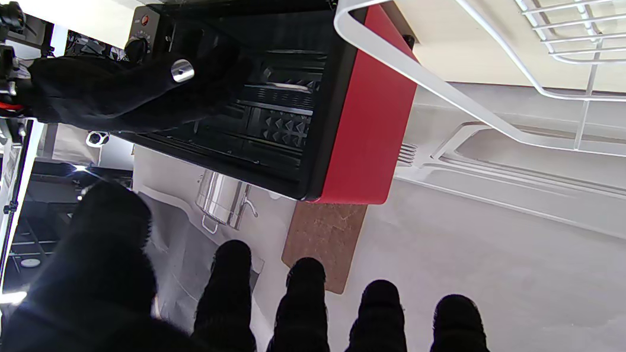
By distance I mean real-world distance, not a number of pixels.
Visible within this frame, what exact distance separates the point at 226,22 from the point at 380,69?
18.3cm

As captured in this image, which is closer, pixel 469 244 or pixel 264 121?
pixel 264 121

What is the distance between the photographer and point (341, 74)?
9.42 inches

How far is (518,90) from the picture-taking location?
434 mm

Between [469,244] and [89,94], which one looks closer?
[89,94]

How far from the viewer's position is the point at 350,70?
24.3cm

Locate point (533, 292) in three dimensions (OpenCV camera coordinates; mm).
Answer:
(289, 153, 430)

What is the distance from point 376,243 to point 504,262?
190 mm

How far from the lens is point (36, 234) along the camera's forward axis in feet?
11.033

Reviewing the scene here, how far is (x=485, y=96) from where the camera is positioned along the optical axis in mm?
457

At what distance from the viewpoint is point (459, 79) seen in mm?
449

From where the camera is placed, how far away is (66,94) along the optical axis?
22.1cm

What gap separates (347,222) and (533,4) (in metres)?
0.413

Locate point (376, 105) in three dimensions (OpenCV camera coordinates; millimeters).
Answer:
(57, -63, 291)

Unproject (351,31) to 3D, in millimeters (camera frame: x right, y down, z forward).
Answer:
(16, -62, 138)

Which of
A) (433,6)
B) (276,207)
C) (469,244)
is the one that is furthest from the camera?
(276,207)

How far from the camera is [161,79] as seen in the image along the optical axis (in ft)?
0.748

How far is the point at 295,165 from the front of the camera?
0.873 feet

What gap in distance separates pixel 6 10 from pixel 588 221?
60.0cm

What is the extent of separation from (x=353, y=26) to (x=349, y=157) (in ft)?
0.473

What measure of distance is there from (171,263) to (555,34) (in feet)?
3.200

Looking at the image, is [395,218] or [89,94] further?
[395,218]

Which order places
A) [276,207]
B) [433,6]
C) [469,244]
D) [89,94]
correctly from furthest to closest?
[276,207], [469,244], [433,6], [89,94]
